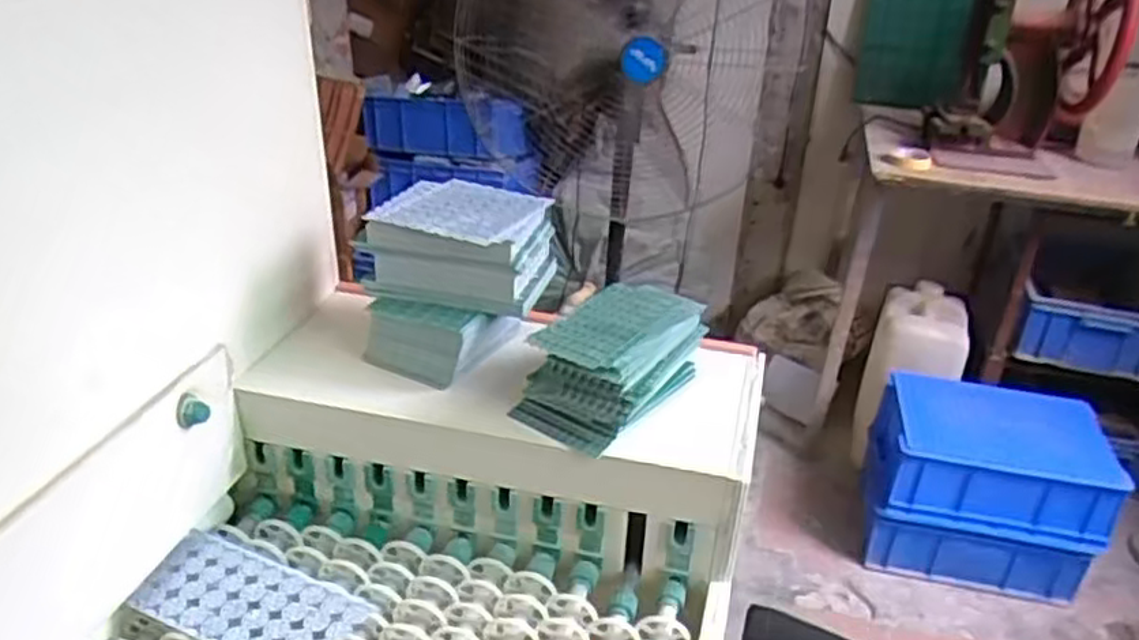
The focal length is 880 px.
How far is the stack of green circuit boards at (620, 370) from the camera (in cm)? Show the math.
Edges: (527, 426), (685, 296)
Real size: about 16.7 cm
Size in the image = sqrt((685 - 527)^2 + (426 - 296)^2) = 205 px
Depth = focal length * real size / size in the image = 880 * 16.7 / 205 = 71.7 cm
